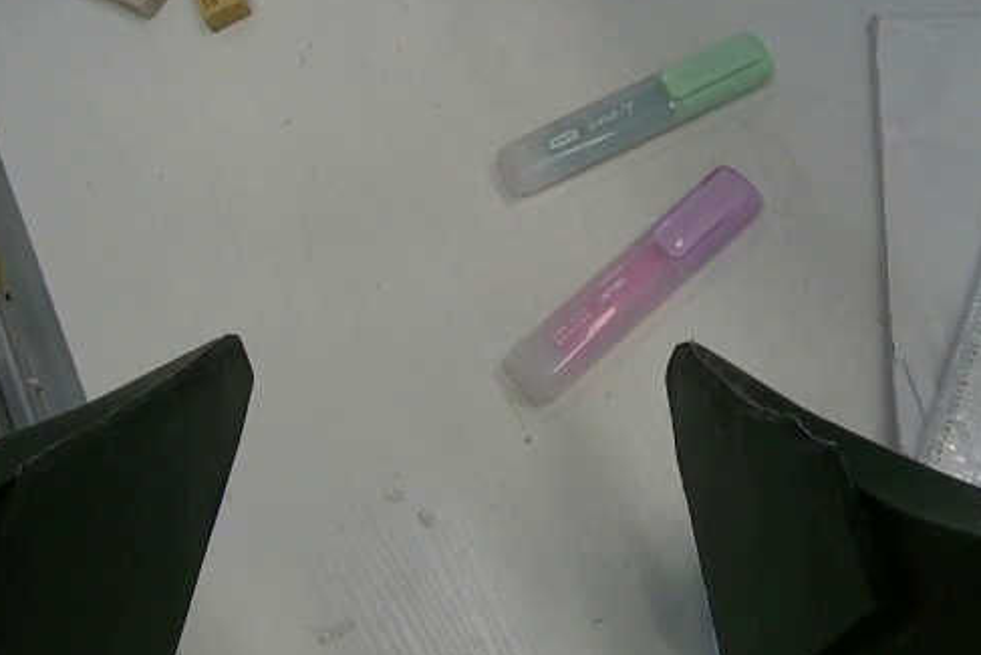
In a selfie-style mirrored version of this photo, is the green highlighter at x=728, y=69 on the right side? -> no
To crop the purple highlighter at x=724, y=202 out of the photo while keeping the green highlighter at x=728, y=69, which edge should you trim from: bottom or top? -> bottom
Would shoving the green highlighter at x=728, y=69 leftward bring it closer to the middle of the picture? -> yes
